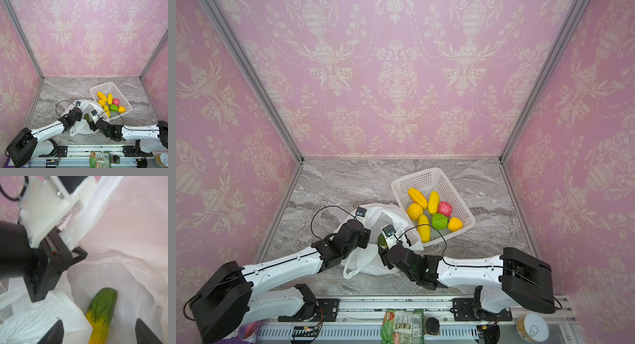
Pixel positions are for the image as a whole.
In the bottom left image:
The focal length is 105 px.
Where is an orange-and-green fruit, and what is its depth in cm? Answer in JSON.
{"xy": [101, 315], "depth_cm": 19.7}
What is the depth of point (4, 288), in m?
0.258
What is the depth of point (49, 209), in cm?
10.3
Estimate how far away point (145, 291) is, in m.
0.240
